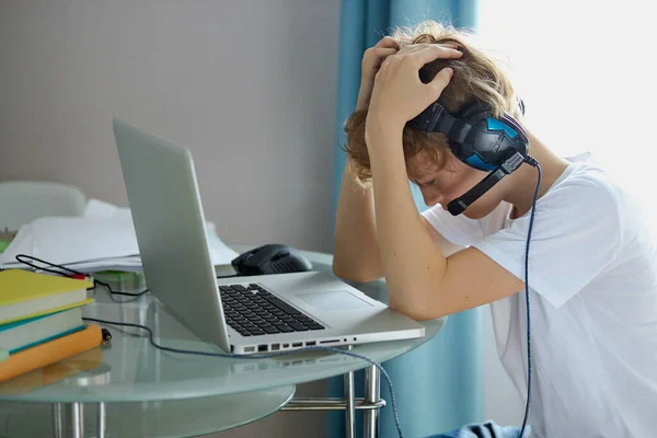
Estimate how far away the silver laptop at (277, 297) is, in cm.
110.7
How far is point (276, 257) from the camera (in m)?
1.45
